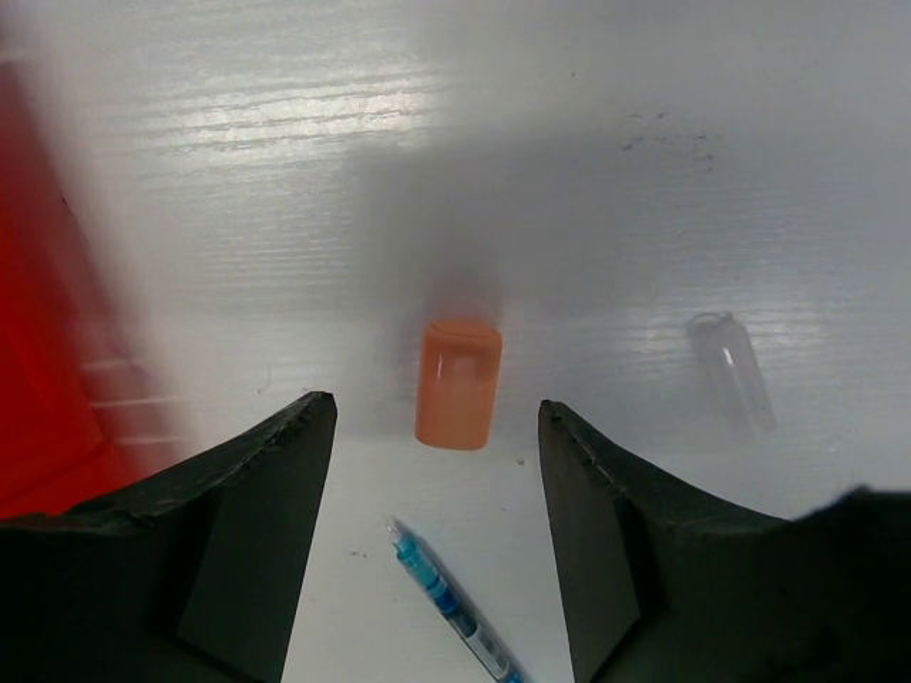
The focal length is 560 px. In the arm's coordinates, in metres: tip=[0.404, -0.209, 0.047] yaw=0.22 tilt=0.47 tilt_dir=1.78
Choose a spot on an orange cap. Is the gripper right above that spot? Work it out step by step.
Orange cap: at (460, 349)
Going straight down, the gripper lands at: (435, 380)
Error right in the picture ≈ 0.007 m
Error up in the picture ≈ 0.010 m
Picture right, in the arm's axes = (cos(yaw), sin(yaw)) = (cos(0.22), sin(0.22)) = (0.976, 0.218)
Picture up, in the arm's axes = (-sin(yaw), cos(yaw)) = (-0.218, 0.976)
Move = error right * picture right + error up * picture up = 0.007 * (0.976, 0.218) + 0.010 * (-0.218, 0.976) = (0.005, 0.011) m
Goal = tip + move = (0.404, -0.209) + (0.005, 0.011) = (0.409, -0.198) m
Distance to move = sqrt(0.005^2 + 0.011^2) = 0.012 m
Lined up (within 0.02 m)? 0.012 < 0.02, so yes
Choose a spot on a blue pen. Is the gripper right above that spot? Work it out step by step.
Blue pen: at (413, 554)
Going straight down, the gripper lands at: (435, 380)
Error right in the picture ≈ -0.010 m
Error up in the picture ≈ -0.083 m
Picture right, in the arm's axes = (cos(yaw), sin(yaw)) = (cos(0.22), sin(0.22)) = (0.976, 0.218)
Picture up, in the arm's axes = (-sin(yaw), cos(yaw)) = (-0.218, 0.976)
Move = error right * picture right + error up * picture up = -0.010 * (0.976, 0.218) + (-0.083) * (-0.218, 0.976) = (0.008, -0.083) m
Goal = tip + move = (0.404, -0.209) + (0.008, -0.083) = (0.412, -0.292) m
Distance to move = sqrt(0.008^2 + (-0.083)^2) = 0.083 m
Lined up (within 0.02 m)? 0.083 >= 0.02, so no
